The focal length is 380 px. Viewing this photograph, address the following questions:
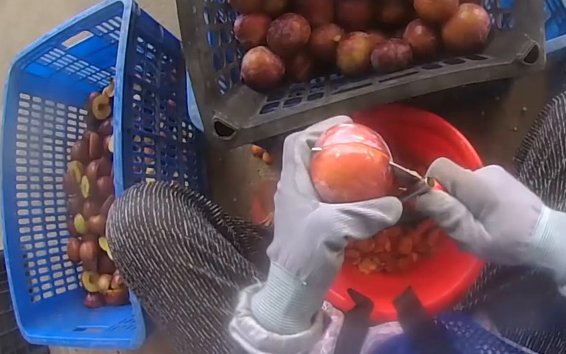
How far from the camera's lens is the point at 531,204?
0.773 ft

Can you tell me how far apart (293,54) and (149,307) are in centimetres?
34.0

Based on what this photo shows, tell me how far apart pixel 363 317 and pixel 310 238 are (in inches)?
9.30

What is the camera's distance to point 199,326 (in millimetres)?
331

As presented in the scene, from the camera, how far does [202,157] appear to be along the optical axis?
2.614 ft

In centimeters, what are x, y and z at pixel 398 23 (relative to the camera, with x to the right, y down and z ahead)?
(14.3, -21.6, 48.2)

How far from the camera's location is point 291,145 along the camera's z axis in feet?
0.904

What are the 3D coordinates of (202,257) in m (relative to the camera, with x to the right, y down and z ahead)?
(-0.078, 0.071, 0.345)

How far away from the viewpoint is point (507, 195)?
0.762ft

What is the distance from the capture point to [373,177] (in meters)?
0.239

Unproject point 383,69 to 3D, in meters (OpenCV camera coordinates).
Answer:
(0.112, -0.130, 0.431)

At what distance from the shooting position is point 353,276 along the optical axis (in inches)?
24.04

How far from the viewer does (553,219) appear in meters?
0.236

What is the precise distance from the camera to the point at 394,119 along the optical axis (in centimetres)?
50.8

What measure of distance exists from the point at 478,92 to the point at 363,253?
399 mm
